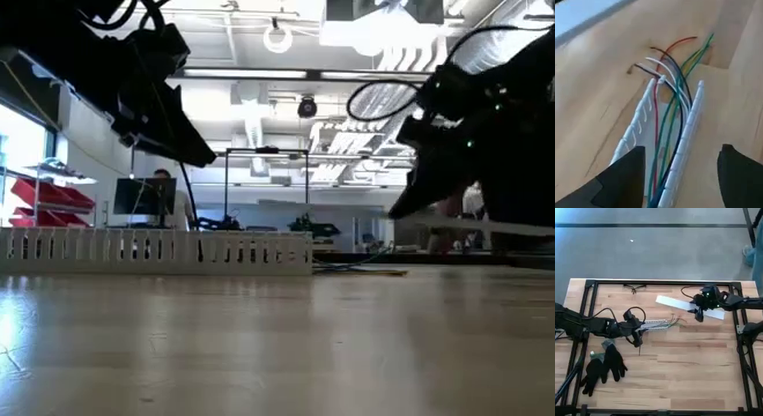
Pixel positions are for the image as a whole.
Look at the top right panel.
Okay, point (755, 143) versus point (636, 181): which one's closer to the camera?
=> point (636, 181)
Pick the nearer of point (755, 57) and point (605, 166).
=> point (605, 166)
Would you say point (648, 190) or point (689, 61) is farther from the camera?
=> point (689, 61)
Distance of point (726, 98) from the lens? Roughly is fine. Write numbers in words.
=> two hundred eighty-four millimetres
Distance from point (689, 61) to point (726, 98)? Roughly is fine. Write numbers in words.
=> seventy-five millimetres
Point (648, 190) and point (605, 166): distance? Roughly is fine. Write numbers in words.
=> fifty millimetres
